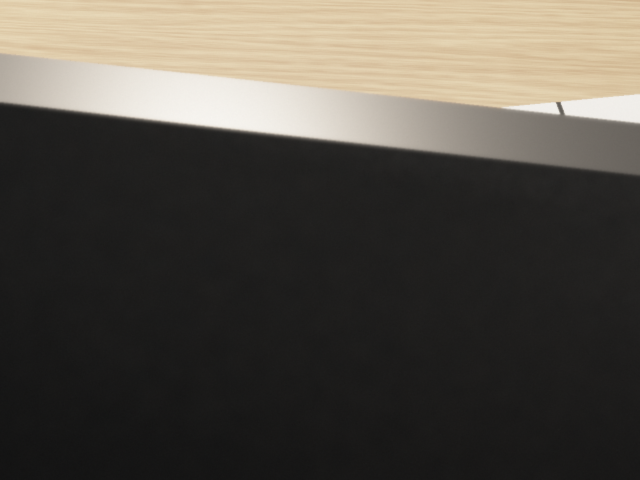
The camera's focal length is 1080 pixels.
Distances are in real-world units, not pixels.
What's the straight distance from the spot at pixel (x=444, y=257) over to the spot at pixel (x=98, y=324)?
Estimated: 5.9cm.
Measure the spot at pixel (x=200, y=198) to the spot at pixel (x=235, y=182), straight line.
Best guess: 0.6cm.
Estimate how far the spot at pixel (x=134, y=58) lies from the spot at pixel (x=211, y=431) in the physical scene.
Straight line: 22.7cm.
